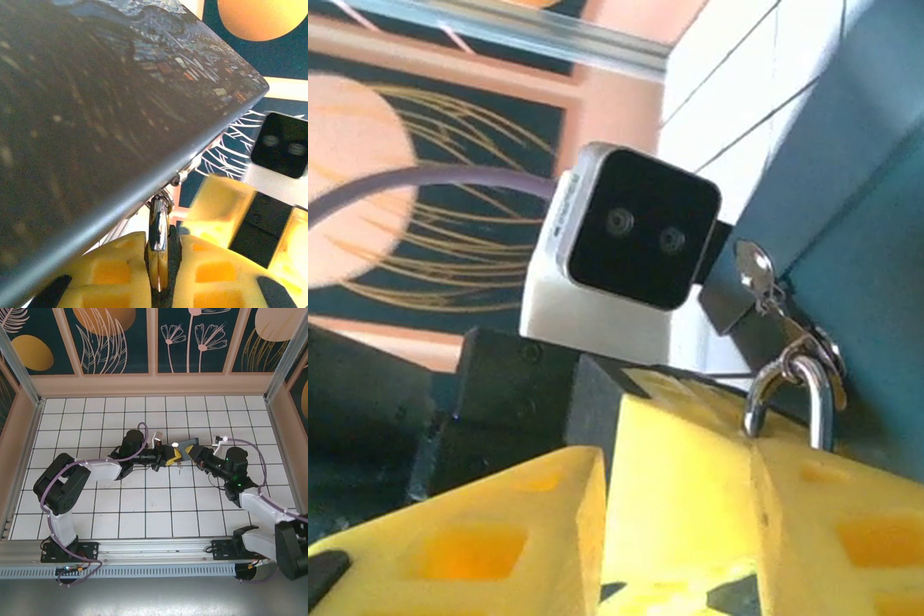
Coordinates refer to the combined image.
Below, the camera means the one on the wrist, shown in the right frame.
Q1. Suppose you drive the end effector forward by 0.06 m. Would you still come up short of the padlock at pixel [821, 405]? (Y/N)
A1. N.

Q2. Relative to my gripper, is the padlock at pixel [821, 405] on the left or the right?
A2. Right.

